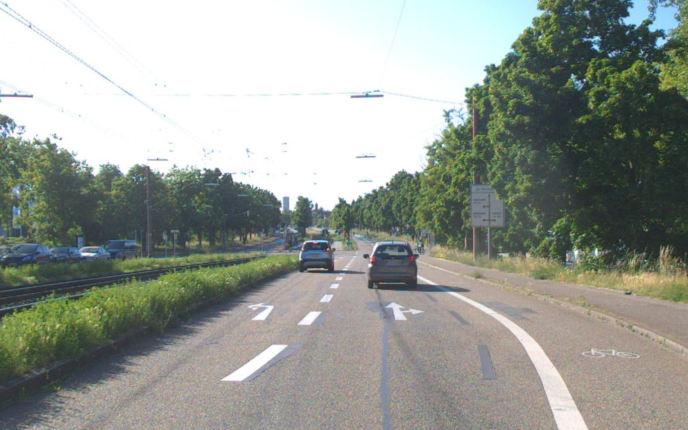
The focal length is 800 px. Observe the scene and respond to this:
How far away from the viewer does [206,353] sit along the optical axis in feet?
37.2

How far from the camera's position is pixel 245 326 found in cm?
1457

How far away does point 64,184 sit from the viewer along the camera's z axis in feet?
229

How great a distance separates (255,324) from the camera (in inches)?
590

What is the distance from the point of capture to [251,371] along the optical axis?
9756mm

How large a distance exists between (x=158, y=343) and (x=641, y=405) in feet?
25.0

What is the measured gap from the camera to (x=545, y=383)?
8.71 m

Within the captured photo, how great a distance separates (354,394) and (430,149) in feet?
224

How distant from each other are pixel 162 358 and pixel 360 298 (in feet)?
35.3

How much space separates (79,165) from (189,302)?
58.3 metres

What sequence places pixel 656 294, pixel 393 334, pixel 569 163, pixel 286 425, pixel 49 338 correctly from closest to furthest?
pixel 286 425
pixel 49 338
pixel 393 334
pixel 656 294
pixel 569 163

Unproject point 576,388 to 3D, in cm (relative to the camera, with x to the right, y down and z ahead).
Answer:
(250, 178, 843)

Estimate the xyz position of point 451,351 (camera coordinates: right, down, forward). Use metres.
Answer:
(1.52, 1.84, 11.29)

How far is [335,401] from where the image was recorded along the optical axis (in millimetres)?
7906

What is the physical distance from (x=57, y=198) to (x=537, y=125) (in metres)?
51.7

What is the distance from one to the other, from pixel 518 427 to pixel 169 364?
513 cm

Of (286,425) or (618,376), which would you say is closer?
(286,425)

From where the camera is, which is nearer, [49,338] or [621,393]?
[621,393]

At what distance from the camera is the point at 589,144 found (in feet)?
99.4

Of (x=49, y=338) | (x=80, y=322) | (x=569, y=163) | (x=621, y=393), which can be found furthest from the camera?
(x=569, y=163)

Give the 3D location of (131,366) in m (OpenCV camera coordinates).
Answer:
(-2.70, 1.83, 10.36)

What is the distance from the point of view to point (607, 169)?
104ft
